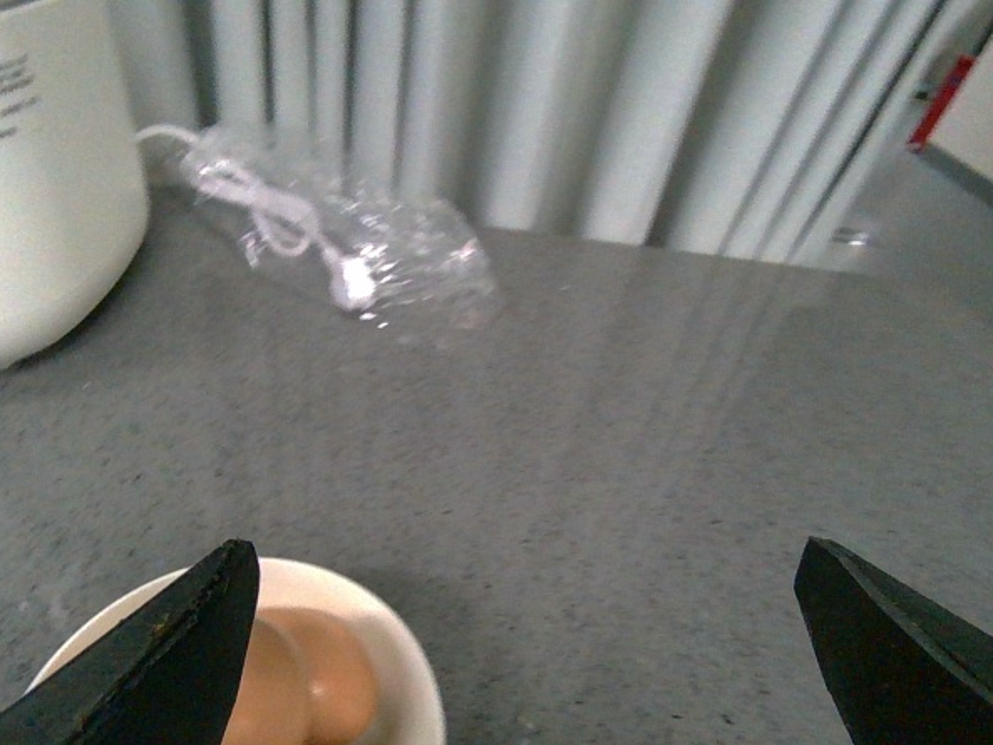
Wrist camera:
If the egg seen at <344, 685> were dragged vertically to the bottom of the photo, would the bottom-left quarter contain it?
yes

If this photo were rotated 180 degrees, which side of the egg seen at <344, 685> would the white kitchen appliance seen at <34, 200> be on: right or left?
right

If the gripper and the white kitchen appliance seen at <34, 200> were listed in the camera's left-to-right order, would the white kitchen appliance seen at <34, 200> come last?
no

